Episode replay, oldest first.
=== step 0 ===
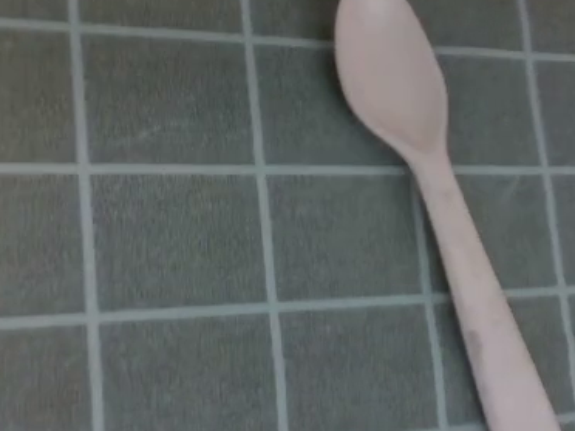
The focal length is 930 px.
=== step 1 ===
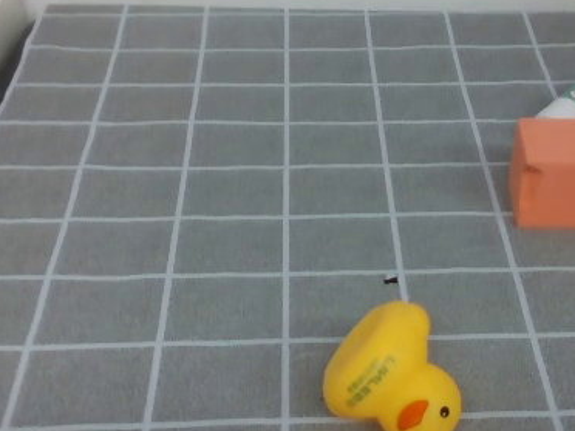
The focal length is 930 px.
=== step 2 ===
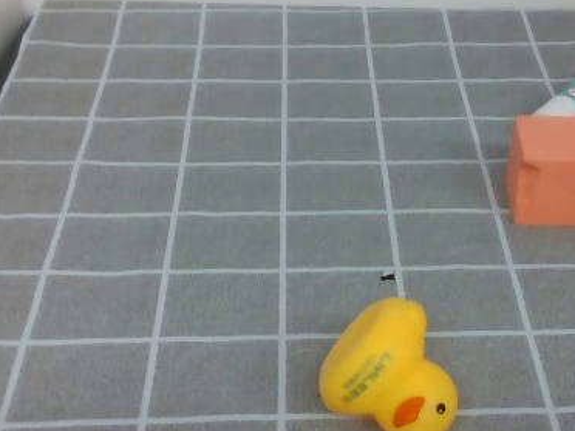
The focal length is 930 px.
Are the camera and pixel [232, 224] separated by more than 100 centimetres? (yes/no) no
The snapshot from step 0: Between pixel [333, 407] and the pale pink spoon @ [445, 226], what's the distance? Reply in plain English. The estimated distance from the pale pink spoon @ [445, 226] to pixel [333, 407] is 6.4 centimetres.
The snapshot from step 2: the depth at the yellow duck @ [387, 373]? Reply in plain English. The yellow duck @ [387, 373] is at a depth of 30.4 centimetres.
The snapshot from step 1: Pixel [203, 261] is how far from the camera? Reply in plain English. From where the picture was taken, pixel [203, 261] is about 40.8 centimetres away.
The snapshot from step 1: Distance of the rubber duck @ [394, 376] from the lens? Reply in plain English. The range from the camera to the rubber duck @ [394, 376] is 30.6 centimetres.
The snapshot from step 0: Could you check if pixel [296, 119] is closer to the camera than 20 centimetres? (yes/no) no
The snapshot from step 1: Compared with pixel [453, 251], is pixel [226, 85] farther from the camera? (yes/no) yes
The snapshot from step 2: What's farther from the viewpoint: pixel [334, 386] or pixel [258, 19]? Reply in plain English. Between pixel [334, 386] and pixel [258, 19], the more distant from the lens is pixel [258, 19].
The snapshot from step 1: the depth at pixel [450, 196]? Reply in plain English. The photo places pixel [450, 196] at a depth of 44.2 centimetres.
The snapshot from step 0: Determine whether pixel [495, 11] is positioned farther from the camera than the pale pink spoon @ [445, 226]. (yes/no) yes
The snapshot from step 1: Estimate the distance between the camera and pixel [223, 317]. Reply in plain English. Looking through the camera, pixel [223, 317] is about 38.0 centimetres away.
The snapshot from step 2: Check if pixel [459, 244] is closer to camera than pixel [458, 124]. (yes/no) yes
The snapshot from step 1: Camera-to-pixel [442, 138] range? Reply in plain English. The z-distance from the camera to pixel [442, 138] is 48.3 centimetres.
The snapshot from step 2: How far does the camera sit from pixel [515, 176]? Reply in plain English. From where the picture was taken, pixel [515, 176] is about 41.7 centimetres away.
